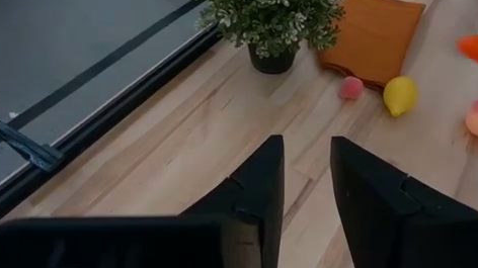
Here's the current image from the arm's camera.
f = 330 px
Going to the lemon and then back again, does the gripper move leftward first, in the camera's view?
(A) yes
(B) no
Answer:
(B) no
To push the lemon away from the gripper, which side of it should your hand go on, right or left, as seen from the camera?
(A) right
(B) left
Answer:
(B) left
